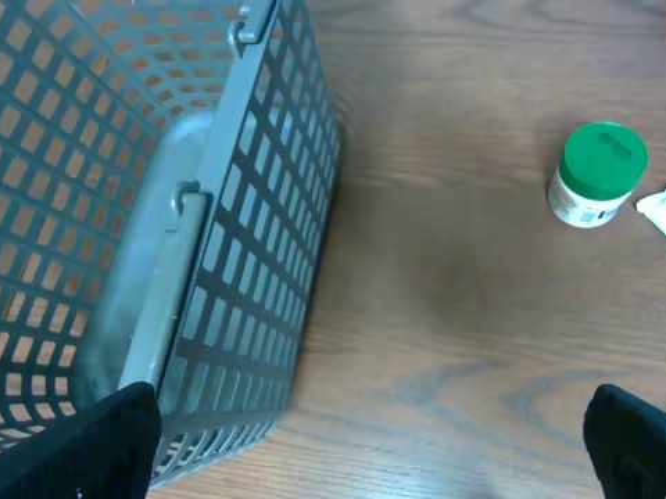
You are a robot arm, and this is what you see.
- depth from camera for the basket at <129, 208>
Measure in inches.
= 21
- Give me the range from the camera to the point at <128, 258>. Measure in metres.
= 0.51
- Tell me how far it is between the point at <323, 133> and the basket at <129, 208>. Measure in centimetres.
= 25
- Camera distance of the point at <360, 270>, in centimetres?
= 46
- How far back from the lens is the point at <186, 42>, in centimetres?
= 44
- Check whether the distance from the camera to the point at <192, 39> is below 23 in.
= Yes
